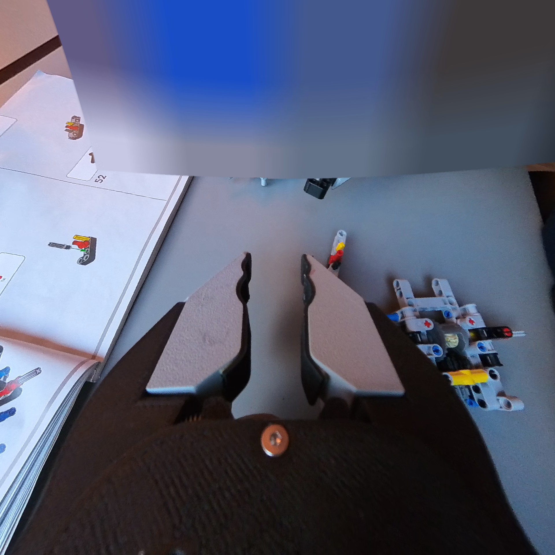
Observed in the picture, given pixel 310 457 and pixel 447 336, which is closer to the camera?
pixel 310 457

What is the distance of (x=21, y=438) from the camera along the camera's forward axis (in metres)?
0.116

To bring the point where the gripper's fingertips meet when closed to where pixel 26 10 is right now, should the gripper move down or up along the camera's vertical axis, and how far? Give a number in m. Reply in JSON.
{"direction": "up", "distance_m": 0.345}

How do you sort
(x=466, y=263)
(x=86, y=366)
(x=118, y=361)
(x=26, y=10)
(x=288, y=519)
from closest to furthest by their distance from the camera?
1. (x=288, y=519)
2. (x=118, y=361)
3. (x=86, y=366)
4. (x=466, y=263)
5. (x=26, y=10)

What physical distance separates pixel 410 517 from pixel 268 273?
15.1 cm

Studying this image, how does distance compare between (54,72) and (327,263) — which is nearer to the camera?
(327,263)

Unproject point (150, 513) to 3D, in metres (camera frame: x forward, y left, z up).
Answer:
(0.040, 0.022, -0.041)

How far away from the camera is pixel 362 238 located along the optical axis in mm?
205

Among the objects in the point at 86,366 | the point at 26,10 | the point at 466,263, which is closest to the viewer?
the point at 86,366

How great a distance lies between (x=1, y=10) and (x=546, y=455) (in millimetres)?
727

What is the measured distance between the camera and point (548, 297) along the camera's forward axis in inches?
7.77

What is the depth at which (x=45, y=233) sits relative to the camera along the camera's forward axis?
172 millimetres

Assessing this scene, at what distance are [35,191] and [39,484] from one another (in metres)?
0.201

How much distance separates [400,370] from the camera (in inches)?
2.70

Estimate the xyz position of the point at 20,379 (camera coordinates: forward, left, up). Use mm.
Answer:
(125, 138, -55)

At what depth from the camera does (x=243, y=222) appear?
0.655ft

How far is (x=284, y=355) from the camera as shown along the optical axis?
0.157m

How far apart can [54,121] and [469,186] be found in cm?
42.2

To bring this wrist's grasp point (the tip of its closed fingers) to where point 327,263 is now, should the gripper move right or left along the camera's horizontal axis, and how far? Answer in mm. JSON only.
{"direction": "right", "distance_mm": 41}

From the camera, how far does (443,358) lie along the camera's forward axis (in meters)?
0.146

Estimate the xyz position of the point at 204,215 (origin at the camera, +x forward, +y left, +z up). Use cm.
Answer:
(19.9, 6.2, 5.3)

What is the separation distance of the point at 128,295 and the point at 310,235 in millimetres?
145

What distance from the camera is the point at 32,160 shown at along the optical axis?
200 millimetres

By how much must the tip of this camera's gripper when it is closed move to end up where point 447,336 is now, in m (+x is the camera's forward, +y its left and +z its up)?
(-0.003, -0.110, -0.053)

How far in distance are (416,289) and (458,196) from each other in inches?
5.09

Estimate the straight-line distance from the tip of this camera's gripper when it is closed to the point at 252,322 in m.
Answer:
0.051

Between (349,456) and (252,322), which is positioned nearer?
(349,456)
